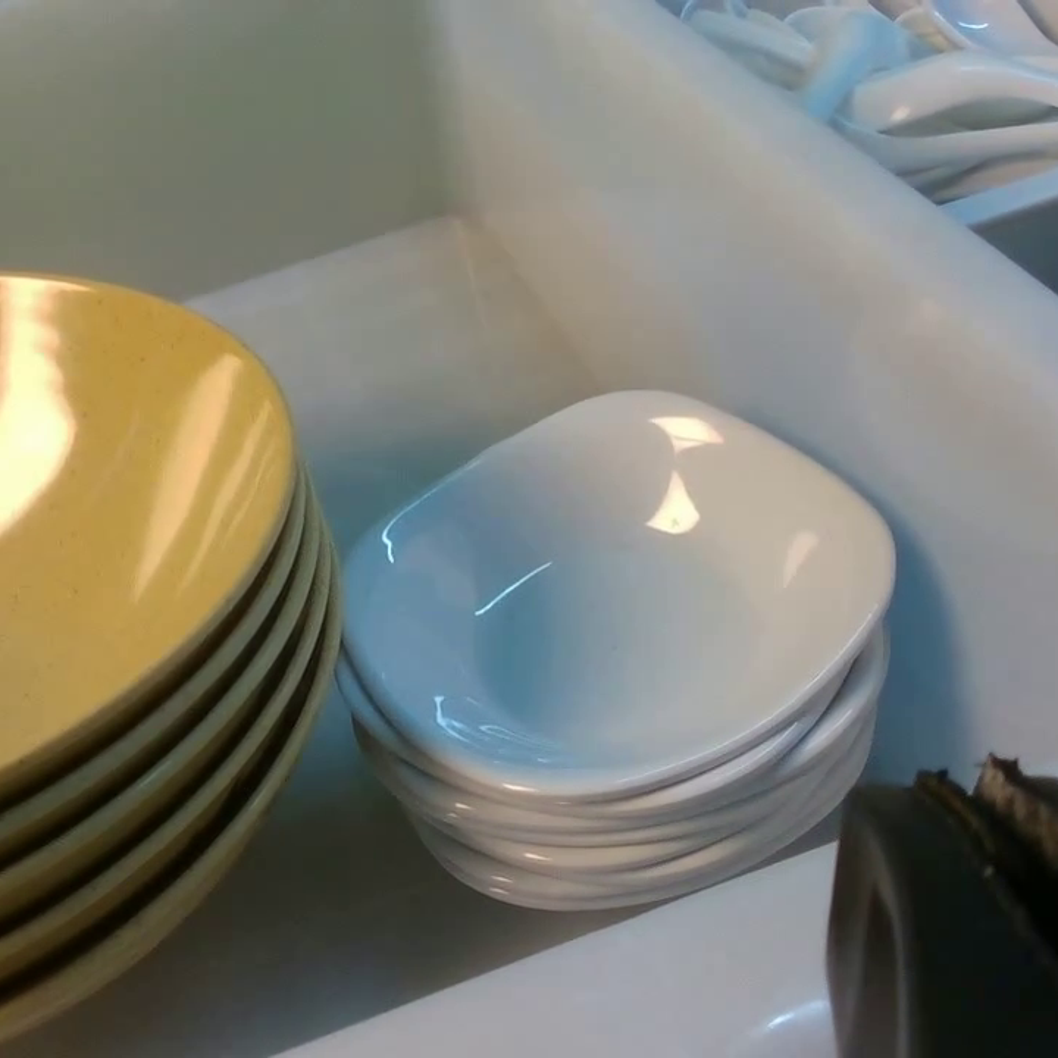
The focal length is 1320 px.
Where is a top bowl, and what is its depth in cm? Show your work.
Location: (616, 600)
Opposite edges: (410, 739), (819, 466)
Size in pixels = sqrt((819 - 410)**2 + (739 - 466)**2) = 492 px
Physical size ~ 12.4 cm
Distance from the camera = focal length * physical size / size in pixels = 1320 * 12.4 / 492 = 33.3 cm
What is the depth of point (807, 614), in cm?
31.1
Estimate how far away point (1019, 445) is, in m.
0.261
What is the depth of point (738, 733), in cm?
28.7
